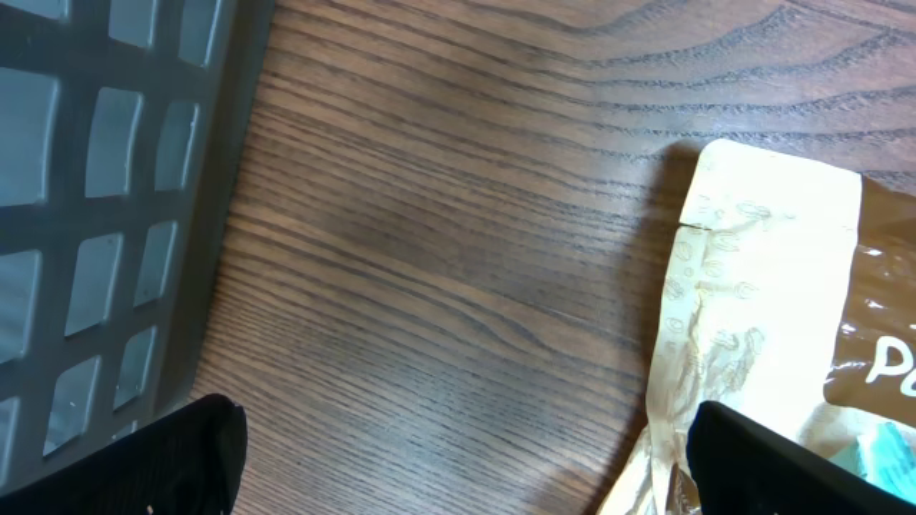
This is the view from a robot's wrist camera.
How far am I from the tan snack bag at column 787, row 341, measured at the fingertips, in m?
0.093 m.
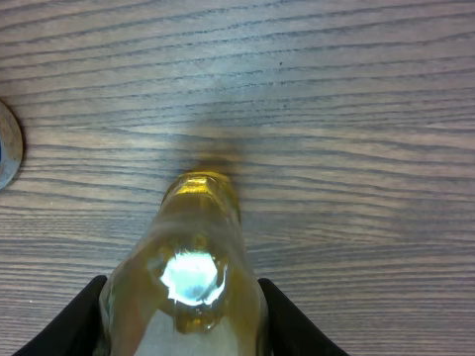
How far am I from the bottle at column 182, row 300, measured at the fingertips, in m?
0.021 m.
